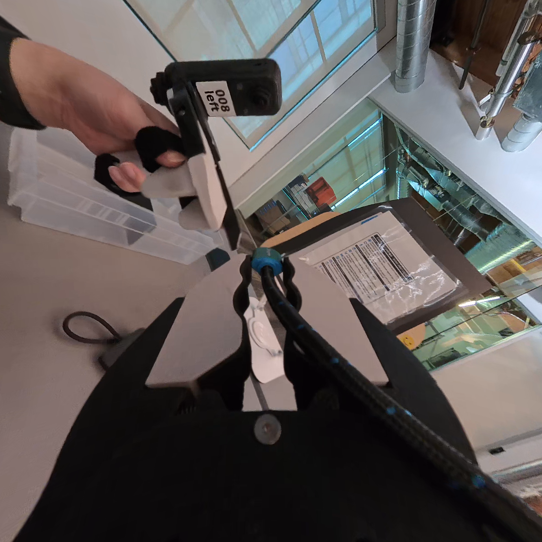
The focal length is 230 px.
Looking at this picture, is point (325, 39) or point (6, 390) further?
point (325, 39)

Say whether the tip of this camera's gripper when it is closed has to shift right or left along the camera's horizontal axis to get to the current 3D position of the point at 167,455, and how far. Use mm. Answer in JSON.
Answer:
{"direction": "left", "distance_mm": 20}

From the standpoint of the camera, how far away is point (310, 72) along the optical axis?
2.858 metres

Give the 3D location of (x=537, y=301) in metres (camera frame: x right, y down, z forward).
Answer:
(3.294, 0.383, 2.815)

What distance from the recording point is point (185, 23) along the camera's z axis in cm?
204.9

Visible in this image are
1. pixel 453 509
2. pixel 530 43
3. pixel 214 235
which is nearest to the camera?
pixel 453 509

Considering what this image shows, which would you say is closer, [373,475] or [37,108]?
[373,475]

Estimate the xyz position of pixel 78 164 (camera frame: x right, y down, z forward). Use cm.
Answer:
(-35.0, -19.3, 41.3)

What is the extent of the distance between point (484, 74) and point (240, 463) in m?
3.945

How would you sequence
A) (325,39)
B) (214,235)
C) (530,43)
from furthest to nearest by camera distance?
(325,39) → (530,43) → (214,235)

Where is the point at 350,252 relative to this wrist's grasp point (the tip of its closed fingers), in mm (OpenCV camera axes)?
(176, -34, 353)

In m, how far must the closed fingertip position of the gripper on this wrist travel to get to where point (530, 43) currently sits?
2.672

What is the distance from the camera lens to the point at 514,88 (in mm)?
1914

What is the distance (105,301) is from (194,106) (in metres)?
0.271

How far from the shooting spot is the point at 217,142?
9.793 ft

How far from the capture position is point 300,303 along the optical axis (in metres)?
0.091

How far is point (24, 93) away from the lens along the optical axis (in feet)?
0.585

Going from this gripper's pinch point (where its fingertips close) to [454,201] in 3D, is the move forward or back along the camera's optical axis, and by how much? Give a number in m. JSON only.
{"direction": "forward", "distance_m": 3.504}

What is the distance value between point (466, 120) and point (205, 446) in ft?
11.711

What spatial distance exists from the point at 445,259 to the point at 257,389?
1.629 feet

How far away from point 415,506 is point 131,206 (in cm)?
37.8

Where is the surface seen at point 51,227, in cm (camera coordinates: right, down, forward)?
(-29.5, -5.9, 30.6)

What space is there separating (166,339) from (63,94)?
23.4 cm

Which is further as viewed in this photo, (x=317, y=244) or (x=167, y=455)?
(x=317, y=244)

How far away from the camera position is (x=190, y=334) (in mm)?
78

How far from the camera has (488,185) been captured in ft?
7.308

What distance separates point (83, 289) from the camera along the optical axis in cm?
29.8
